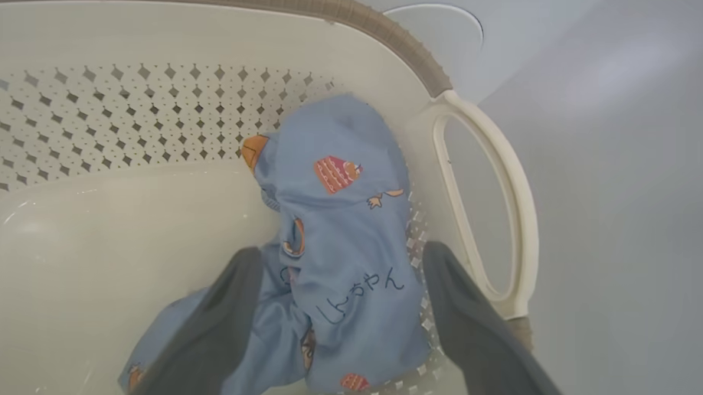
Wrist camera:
Of point (547,341) and point (135,204), the one with the larger depth is point (547,341).
Of the two, point (429,190) and point (567,367), the one nearest the camera is point (429,190).
The camera sees point (134,10) at a depth of 0.178 m.
